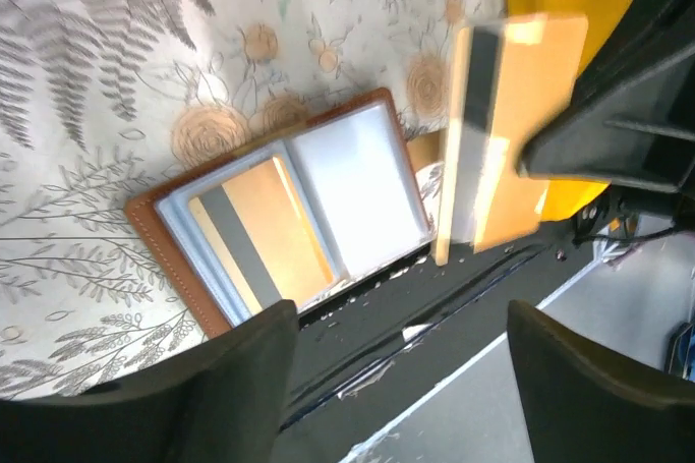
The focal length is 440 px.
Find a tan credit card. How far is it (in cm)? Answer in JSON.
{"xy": [250, 216], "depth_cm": 23.0}
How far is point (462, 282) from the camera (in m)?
0.37
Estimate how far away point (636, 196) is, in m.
0.46
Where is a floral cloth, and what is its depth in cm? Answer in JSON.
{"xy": [130, 84], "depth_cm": 19.4}
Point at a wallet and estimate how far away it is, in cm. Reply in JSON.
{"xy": [139, 209], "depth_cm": 20.3}
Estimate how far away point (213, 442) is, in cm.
8.3
